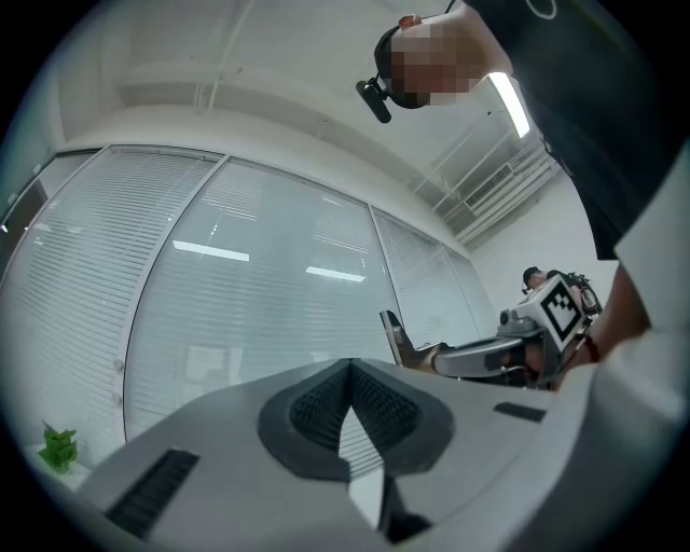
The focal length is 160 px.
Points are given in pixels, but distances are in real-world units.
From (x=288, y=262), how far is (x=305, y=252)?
0.097 meters

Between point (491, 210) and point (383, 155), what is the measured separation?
191.0 cm

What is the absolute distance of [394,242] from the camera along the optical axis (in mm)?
1151

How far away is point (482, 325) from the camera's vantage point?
1.410 metres

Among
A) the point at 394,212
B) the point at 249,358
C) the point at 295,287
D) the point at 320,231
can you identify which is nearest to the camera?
the point at 249,358

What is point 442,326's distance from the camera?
98.8 cm

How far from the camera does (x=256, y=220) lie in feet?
2.117

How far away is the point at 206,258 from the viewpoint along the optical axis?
47.5 centimetres

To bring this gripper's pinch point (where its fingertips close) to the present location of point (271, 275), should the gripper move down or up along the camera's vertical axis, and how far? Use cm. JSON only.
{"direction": "up", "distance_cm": 5.3}

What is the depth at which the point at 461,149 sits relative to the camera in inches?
61.92

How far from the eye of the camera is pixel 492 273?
2.111 m

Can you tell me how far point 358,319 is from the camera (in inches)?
27.15

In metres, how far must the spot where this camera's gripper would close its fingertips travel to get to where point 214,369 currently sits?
0.517

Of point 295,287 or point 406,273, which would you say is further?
point 406,273

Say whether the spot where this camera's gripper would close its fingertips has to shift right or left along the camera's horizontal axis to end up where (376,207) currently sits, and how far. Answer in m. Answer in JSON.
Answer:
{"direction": "right", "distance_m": 0.238}

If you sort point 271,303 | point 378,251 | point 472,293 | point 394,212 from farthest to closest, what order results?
point 472,293 → point 394,212 → point 378,251 → point 271,303

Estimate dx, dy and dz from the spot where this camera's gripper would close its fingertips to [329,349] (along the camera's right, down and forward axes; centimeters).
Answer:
(-6.9, 22.3, 46.1)

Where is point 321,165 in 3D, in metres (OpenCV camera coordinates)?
(-0.184, -0.849, 1.107)

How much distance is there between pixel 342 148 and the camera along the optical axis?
5.300ft

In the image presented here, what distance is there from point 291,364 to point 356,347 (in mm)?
262

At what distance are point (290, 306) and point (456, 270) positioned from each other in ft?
6.013

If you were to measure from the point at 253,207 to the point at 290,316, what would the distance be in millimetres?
527

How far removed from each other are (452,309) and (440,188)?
2007mm

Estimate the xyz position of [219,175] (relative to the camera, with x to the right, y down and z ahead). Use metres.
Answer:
(-0.640, -0.510, 0.624)

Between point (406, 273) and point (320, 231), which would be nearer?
point (320, 231)

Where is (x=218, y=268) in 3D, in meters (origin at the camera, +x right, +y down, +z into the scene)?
(-0.448, -0.023, 0.488)

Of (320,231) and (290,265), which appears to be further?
(320,231)
